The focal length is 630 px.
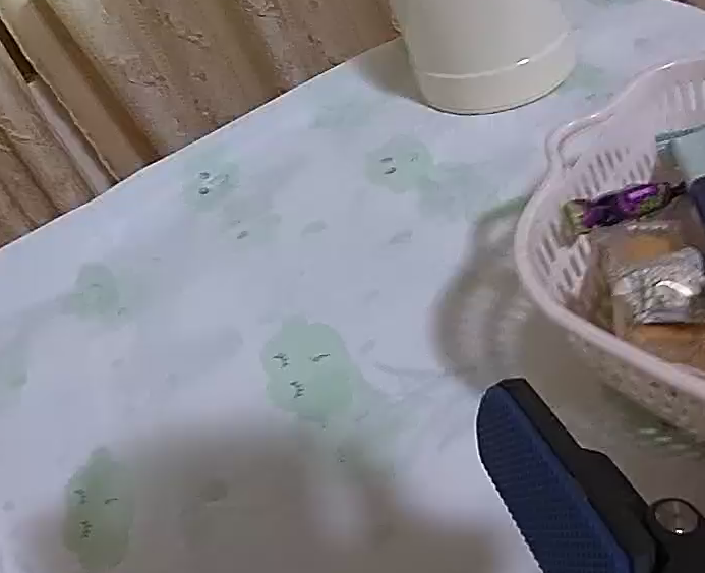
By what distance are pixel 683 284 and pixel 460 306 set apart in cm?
13.2

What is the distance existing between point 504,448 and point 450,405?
0.152 metres

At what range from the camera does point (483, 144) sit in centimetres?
38.2

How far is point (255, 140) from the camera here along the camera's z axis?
0.472m

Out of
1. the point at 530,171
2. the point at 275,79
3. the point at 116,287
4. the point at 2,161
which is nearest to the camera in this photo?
the point at 530,171

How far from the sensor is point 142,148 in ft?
3.037

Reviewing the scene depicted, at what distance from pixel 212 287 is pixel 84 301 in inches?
4.19

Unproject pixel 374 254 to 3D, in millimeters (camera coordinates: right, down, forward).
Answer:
(12, -17, 344)

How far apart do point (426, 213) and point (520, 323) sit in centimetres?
10.4

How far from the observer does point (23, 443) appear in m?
0.319

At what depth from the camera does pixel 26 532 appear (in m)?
0.270

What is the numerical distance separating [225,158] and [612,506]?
430mm

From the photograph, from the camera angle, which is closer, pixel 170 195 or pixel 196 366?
pixel 196 366

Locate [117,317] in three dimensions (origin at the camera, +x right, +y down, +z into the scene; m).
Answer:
(-0.149, 0.022, 0.380)

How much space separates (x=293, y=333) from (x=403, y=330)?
5.9 centimetres

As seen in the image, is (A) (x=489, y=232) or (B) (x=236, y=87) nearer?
(A) (x=489, y=232)

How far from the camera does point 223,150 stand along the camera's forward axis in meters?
0.468

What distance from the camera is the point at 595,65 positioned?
1.303ft

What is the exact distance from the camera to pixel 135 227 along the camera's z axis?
0.452m

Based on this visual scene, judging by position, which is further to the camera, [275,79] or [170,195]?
[275,79]

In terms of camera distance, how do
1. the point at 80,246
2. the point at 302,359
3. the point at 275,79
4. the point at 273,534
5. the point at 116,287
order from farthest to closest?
the point at 275,79
the point at 80,246
the point at 116,287
the point at 302,359
the point at 273,534

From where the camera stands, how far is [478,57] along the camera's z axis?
38.3 cm

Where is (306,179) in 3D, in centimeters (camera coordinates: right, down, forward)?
(-3.1, -7.3, 42.2)
